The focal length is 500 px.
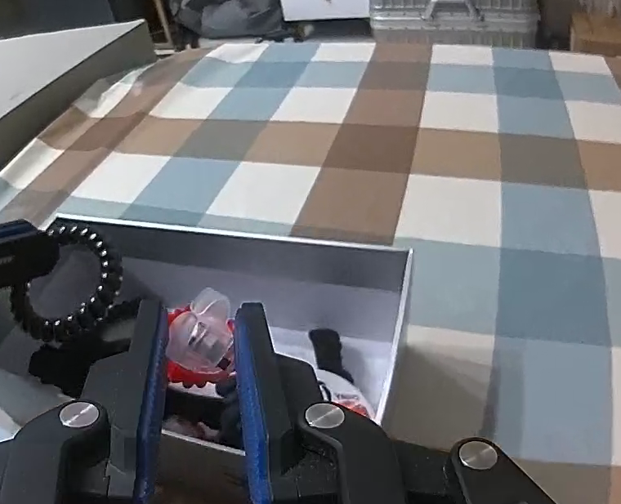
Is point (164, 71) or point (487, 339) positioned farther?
point (164, 71)

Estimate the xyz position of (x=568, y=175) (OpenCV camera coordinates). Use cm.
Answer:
(18.3, -4.6, 31.8)

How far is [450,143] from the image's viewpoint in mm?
363

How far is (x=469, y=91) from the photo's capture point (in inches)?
16.38

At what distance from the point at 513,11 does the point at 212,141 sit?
1118 mm

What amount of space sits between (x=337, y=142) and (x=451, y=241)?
5.40 inches

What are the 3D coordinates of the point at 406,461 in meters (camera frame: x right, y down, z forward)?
(0.018, 0.035, 0.080)

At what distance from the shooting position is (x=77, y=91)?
0.490 meters

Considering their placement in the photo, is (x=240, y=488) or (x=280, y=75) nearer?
(x=240, y=488)

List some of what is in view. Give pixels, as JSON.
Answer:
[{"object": "clear-and-red clip", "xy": [201, 339]}]

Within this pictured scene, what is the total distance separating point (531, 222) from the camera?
292 millimetres

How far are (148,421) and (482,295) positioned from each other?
21.5 cm

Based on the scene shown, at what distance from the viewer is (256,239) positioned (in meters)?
0.216

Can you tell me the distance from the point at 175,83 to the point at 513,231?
0.377 m

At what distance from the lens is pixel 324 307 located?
0.232 metres

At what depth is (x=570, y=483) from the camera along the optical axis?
17.6cm

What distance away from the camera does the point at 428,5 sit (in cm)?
121.9

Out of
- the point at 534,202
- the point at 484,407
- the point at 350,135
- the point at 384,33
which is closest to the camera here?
the point at 484,407
